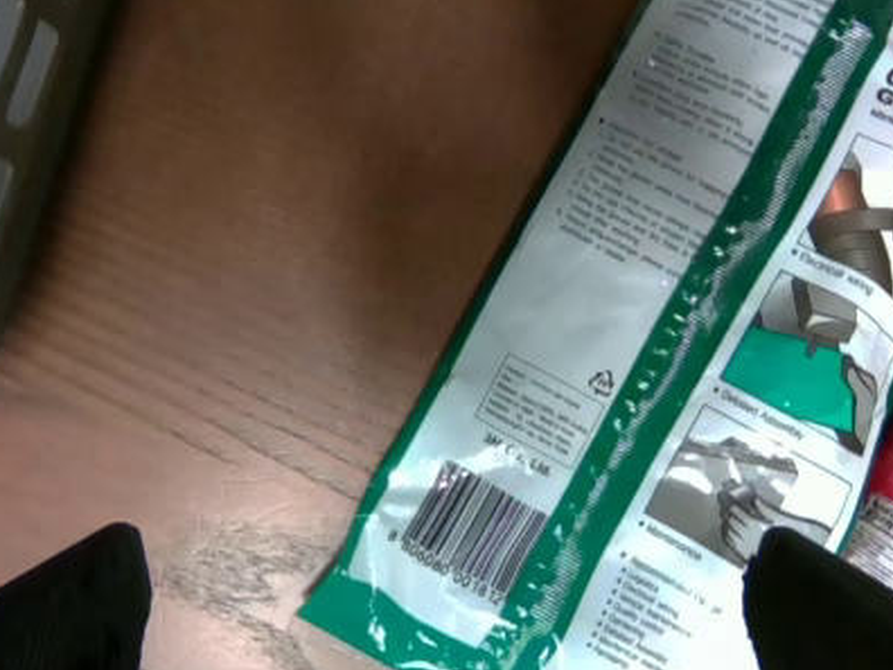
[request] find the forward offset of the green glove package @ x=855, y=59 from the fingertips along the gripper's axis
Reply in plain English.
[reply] 16.4 centimeters or so.
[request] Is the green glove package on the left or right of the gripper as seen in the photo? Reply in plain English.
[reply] Pretty sure it's right.
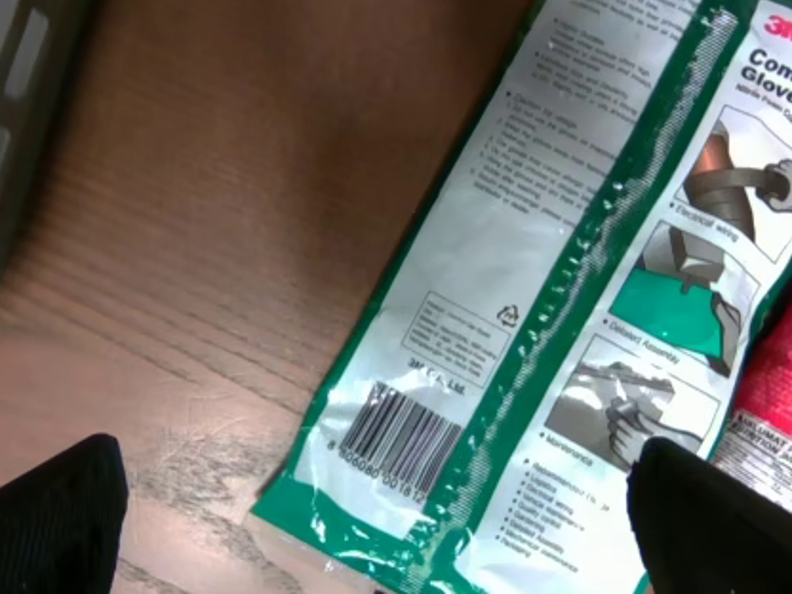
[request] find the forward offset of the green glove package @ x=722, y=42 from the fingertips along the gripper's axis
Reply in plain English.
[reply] 16.3 centimeters or so.
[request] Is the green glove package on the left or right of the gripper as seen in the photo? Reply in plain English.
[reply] Pretty sure it's right.
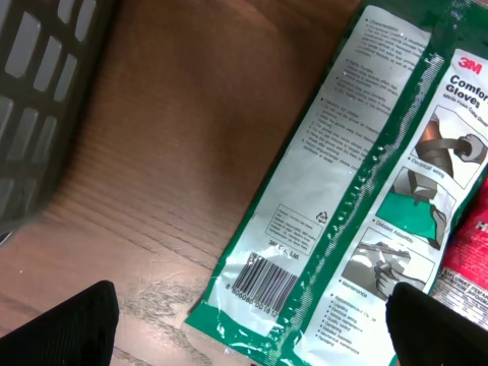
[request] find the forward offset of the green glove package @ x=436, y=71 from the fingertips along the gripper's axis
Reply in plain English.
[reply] 16.4 centimeters or so.
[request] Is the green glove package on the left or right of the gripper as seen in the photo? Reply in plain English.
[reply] Pretty sure it's right.
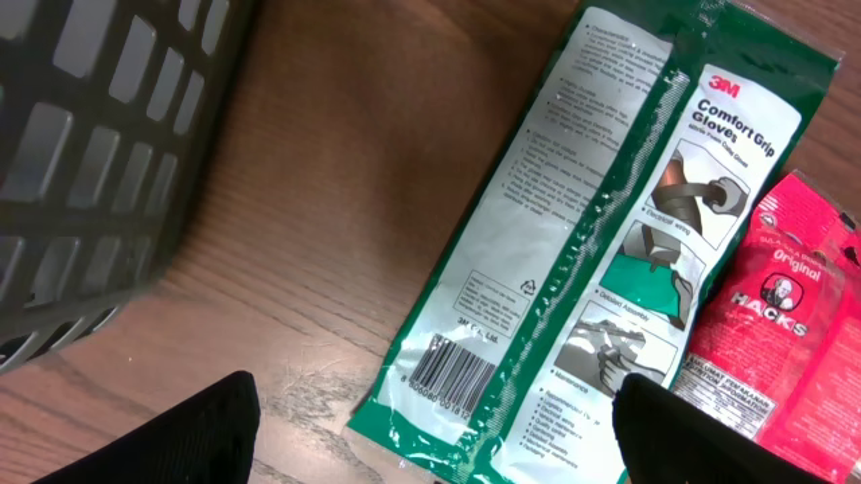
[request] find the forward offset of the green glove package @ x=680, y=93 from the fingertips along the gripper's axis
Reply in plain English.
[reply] 16.4 centimeters or so.
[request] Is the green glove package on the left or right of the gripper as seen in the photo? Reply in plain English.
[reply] Pretty sure it's right.
